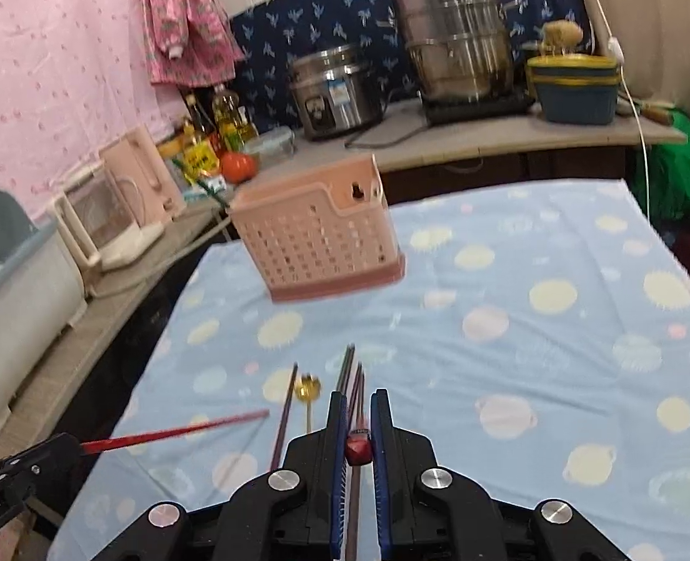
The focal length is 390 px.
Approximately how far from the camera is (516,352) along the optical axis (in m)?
0.322

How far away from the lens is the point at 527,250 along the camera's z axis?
1.430 ft

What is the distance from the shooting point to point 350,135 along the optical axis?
105.7cm

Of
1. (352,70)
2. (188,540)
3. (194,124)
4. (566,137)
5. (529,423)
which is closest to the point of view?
(188,540)

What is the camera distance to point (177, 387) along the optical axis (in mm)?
445

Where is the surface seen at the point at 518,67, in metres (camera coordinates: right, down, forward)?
(0.491, -0.629, 0.921)

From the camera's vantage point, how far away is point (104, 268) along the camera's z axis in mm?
722

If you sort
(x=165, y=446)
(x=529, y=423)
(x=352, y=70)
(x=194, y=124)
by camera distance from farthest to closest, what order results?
(x=194, y=124) → (x=352, y=70) → (x=165, y=446) → (x=529, y=423)

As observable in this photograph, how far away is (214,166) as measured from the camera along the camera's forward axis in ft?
3.494

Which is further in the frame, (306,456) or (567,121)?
(567,121)

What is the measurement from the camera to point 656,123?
0.624m

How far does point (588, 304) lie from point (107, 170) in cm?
87.7

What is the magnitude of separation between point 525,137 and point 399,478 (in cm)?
79.5

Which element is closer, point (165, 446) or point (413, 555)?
point (413, 555)

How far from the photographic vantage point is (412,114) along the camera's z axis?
1079 mm

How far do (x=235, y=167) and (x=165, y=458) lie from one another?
796 millimetres

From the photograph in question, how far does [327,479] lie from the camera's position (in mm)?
74

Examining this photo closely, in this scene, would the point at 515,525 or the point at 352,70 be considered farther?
the point at 352,70

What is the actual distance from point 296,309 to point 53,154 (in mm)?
826

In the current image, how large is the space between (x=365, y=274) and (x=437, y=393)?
0.198m

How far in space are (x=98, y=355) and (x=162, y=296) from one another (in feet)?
1.105

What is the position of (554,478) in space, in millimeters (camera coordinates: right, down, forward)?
(147, 137, 217)

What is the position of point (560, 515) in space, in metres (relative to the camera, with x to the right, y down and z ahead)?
(0.040, 0.043, 0.054)
